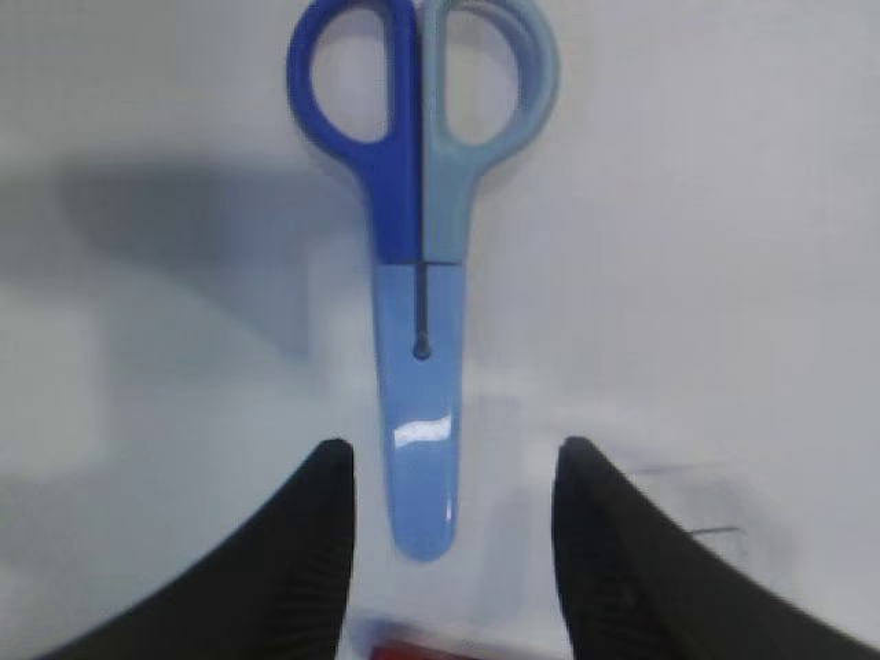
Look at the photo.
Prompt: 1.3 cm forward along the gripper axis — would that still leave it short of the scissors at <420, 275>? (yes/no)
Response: yes

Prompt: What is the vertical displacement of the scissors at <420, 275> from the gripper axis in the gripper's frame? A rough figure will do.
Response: up: 3 cm

